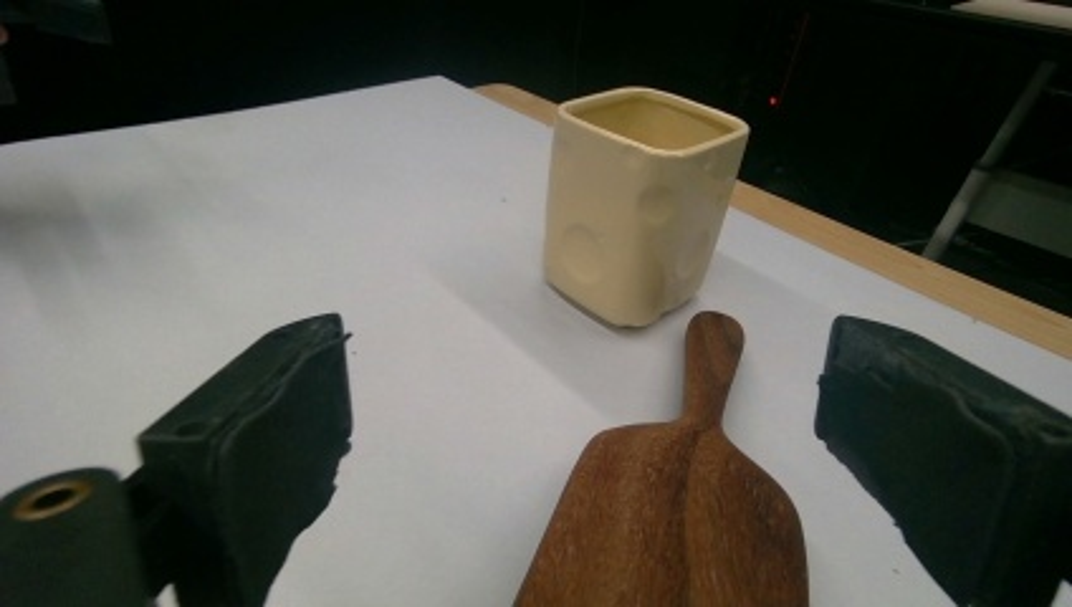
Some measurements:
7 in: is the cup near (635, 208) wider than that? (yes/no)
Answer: No.
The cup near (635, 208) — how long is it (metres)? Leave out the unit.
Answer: 0.133
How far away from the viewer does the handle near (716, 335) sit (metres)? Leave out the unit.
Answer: 0.282
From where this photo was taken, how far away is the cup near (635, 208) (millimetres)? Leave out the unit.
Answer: 262
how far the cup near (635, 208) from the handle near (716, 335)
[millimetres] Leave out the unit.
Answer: 79
